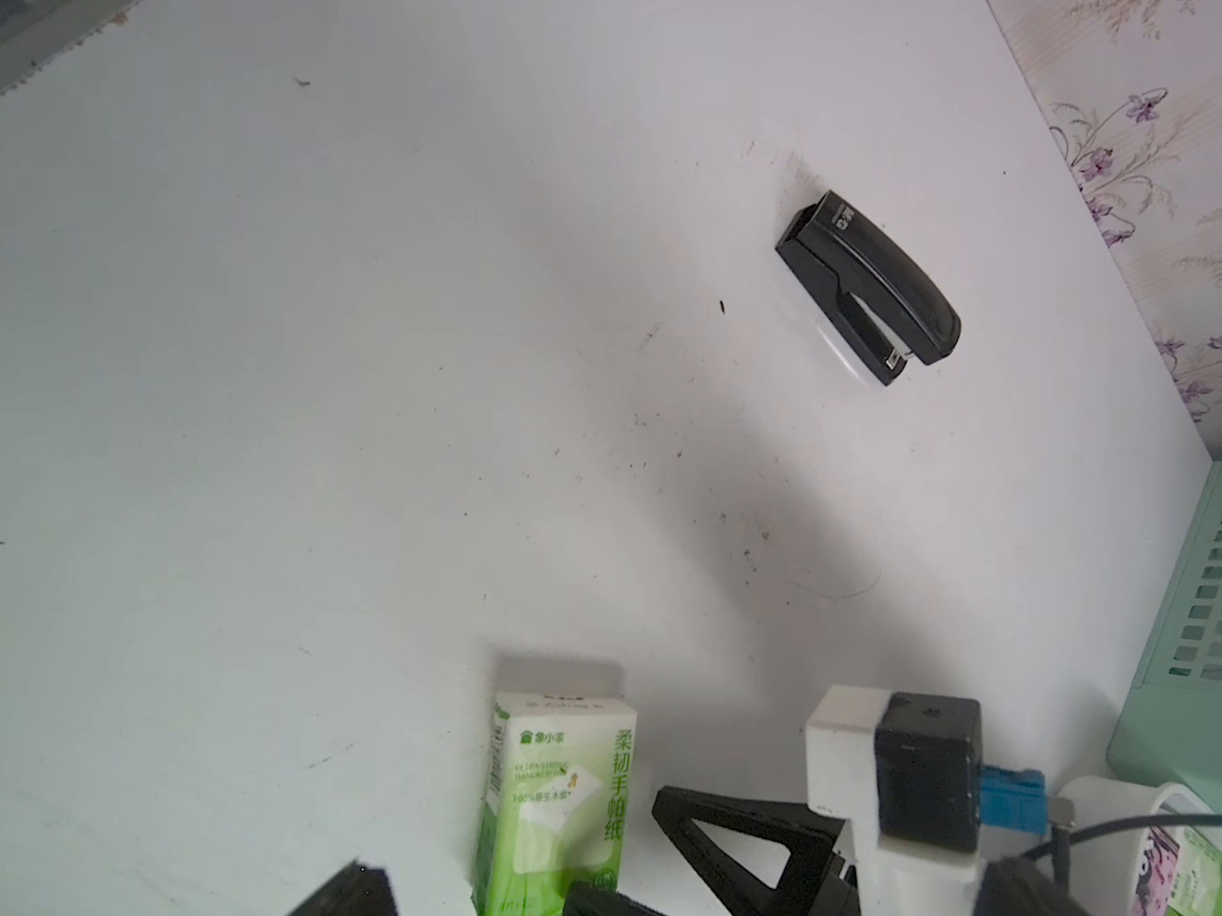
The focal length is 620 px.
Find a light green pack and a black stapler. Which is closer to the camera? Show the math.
Light green pack: pixel (562, 741), depth: about 23.3 cm
Black stapler: pixel (851, 267), depth: about 31.7 cm
Depths: 23.3 < 31.7
Closer: light green pack
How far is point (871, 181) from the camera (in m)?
0.371
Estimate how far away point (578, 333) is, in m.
0.274
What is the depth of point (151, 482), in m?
0.199
